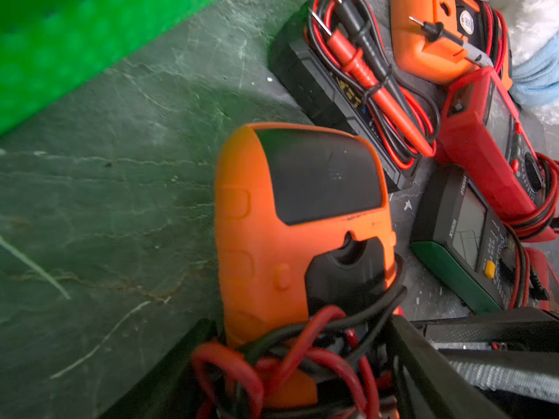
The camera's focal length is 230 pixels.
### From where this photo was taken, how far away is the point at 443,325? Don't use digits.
Ten centimetres.

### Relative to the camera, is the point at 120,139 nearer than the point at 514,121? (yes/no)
Yes.

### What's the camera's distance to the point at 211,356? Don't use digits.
Seven centimetres.

